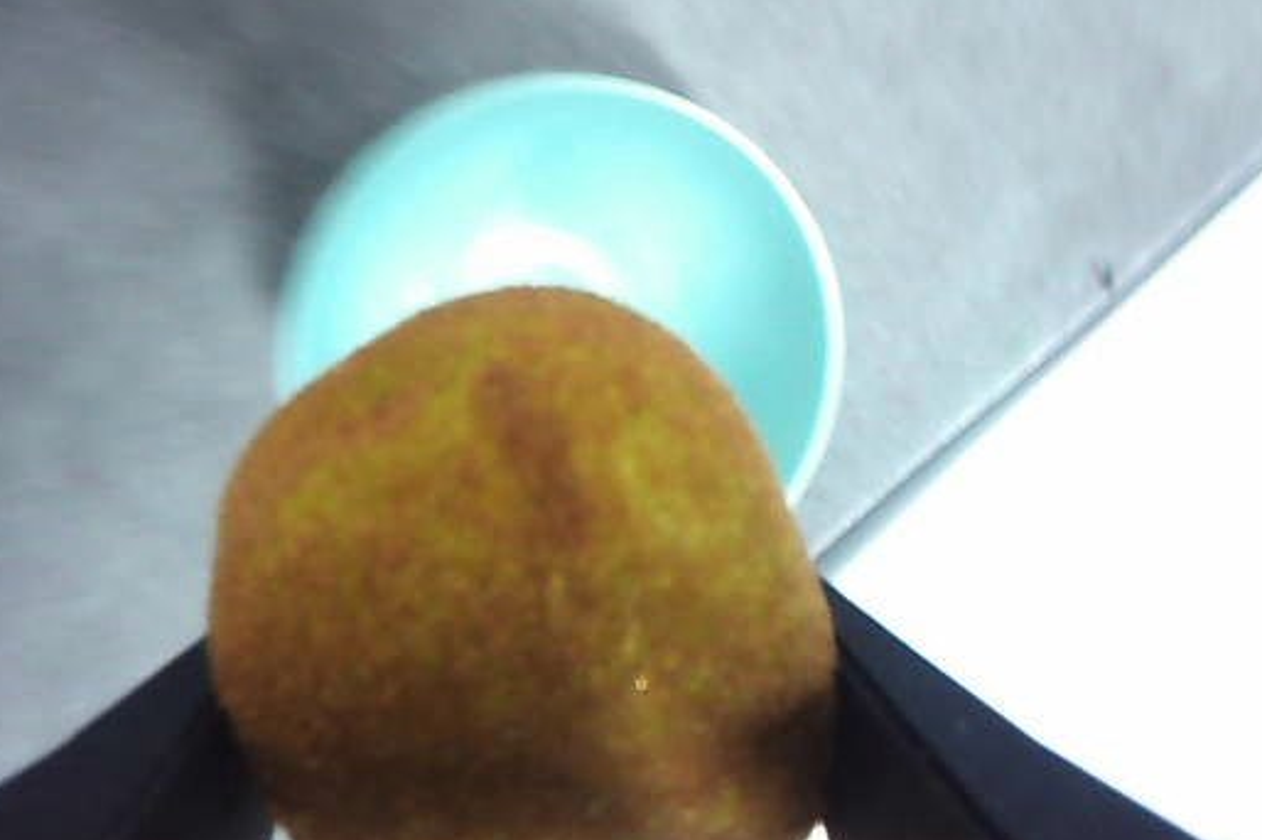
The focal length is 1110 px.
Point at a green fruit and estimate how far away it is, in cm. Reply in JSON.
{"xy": [524, 630], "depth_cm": 8.1}
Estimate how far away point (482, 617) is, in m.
0.082
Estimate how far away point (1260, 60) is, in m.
0.323
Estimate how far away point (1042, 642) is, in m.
0.324
